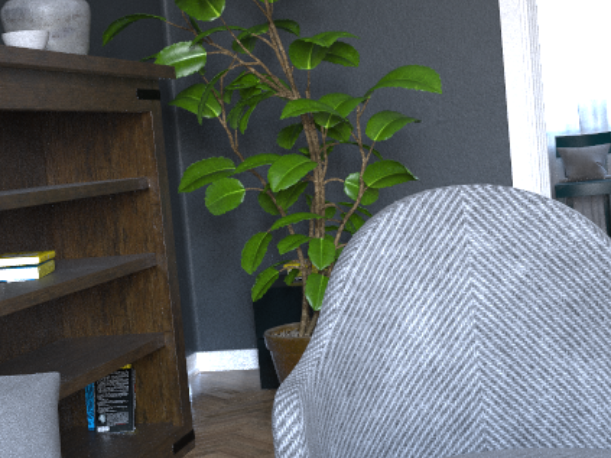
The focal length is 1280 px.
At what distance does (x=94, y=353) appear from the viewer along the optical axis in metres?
3.59

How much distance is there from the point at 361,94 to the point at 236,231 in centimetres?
77

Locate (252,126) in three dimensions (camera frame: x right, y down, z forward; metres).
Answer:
(-0.22, -0.42, 5.23)

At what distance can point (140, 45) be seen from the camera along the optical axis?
4.99m

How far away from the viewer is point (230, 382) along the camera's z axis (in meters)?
5.02

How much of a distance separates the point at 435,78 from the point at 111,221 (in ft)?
3.50

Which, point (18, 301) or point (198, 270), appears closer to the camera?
point (18, 301)

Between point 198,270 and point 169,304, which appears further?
point 198,270

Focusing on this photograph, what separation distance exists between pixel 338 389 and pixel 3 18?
6.58 feet

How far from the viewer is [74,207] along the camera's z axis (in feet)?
12.9

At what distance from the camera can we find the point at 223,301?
5.32 m

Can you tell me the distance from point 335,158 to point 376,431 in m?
3.32

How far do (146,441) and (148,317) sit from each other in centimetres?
41

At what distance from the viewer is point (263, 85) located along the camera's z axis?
4.13 meters

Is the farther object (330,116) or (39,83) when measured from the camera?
(330,116)

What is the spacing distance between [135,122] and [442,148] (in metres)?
1.59

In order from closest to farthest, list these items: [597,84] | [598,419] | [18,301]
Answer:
[598,419] < [18,301] < [597,84]

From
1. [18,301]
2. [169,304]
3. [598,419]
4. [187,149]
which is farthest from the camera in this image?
[187,149]

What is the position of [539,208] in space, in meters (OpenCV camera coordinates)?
(0.36, -0.03, 1.96)

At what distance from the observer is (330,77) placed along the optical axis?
514 cm

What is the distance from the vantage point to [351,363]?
1.86 m

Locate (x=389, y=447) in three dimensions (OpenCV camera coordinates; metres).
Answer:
(0.13, 0.33, 1.91)

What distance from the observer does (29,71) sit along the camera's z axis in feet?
9.84
